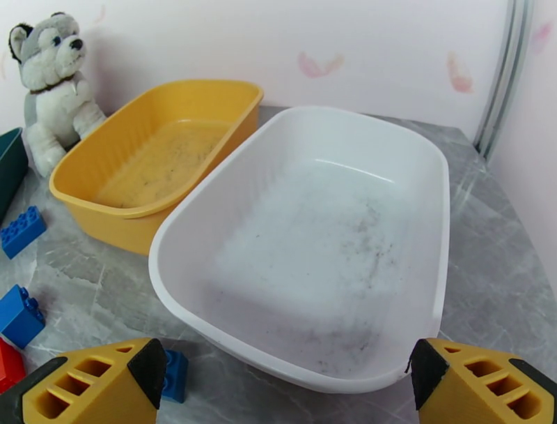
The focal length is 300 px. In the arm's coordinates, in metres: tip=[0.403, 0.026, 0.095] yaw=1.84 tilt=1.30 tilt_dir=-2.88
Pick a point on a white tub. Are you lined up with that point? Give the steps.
White tub: at (312, 244)
Where the gripper would land if it went straight down: (288, 378)
Offset right in the image ~ 0.023 m
Offset up in the image ~ 0.125 m
Image right, in the arm's axes = (cos(yaw), sin(yaw)) = (cos(1.84), sin(1.84)) = (-0.266, 0.964)
Image up, in the arm's axes = (-sin(yaw), cos(yaw)) = (-0.964, -0.266)
Move = offset right * image right + offset up * image up = 0.023 * (-0.266, 0.964) + 0.125 * (-0.964, -0.266) = (-0.127, -0.011) m
Target = tip + move = (0.403, 0.026) + (-0.127, -0.011) = (0.276, 0.015) m
Distance to move = sqrt((-0.127)**2 + (-0.011)**2) = 0.127 m
Lined up (within 0.02 m)? 0.127 >= 0.02, so no
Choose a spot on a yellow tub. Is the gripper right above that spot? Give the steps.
Yellow tub: at (161, 160)
Where the gripper would land if it went straight down: (288, 378)
Offset right in the image ~ -0.144 m
Offset up in the image ~ 0.241 m
Image right, in the arm's axes = (cos(yaw), sin(yaw)) = (cos(1.84), sin(1.84)) = (-0.266, 0.964)
Image up, in the arm's axes = (-sin(yaw), cos(yaw)) = (-0.964, -0.266)
Move = offset right * image right + offset up * image up = -0.144 * (-0.266, 0.964) + 0.241 * (-0.964, -0.266) = (-0.194, -0.203) m
Target = tip + move = (0.403, 0.026) + (-0.194, -0.203) = (0.209, -0.177) m
Distance to move = sqrt((-0.194)**2 + (-0.203)**2) = 0.281 m
Lined up (within 0.02 m)? 0.281 >= 0.02, so no
